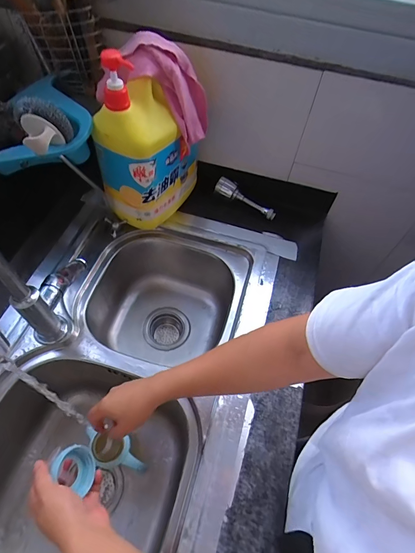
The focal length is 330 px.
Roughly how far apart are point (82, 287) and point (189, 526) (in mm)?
430

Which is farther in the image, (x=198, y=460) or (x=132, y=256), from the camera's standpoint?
(x=132, y=256)

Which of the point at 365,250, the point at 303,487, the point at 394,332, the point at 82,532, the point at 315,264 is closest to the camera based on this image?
the point at 394,332

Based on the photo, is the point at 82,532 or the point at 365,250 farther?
the point at 365,250

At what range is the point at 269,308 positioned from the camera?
0.631 metres

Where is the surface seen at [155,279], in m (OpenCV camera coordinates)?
(-0.127, 0.007, 0.814)

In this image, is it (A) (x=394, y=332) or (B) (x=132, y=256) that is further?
(B) (x=132, y=256)

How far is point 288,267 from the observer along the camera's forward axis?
2.290 feet

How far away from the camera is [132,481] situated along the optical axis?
612mm

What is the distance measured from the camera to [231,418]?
1.700 ft

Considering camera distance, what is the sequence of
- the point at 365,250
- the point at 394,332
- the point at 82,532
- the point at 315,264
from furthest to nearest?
the point at 365,250, the point at 315,264, the point at 82,532, the point at 394,332

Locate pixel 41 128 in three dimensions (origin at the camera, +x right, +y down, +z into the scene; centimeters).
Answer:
(-24.8, -22.1, 49.1)

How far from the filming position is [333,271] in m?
0.873

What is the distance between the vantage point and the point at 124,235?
71.8 cm

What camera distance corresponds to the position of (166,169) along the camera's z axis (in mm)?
608

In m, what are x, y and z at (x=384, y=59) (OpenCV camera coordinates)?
(0.291, -0.356, 0.540)

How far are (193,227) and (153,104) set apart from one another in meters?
0.270

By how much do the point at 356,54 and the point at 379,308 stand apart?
0.466 m

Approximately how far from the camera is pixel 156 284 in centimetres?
82.0

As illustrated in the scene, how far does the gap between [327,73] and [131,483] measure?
79.9cm

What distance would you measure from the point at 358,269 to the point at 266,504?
1.953ft

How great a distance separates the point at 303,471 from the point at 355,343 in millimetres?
261

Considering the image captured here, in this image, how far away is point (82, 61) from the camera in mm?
563
